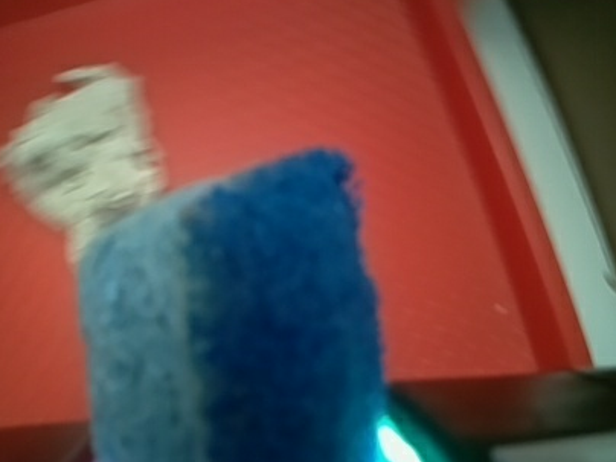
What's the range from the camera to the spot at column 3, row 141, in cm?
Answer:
21.3 cm
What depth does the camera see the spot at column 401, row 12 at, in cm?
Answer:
25.2 cm
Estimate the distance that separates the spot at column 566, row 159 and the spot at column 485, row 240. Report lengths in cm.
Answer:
6.1 cm
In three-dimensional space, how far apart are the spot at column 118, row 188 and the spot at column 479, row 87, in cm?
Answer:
16.5 cm
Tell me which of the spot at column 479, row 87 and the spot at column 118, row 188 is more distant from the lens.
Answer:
the spot at column 479, row 87
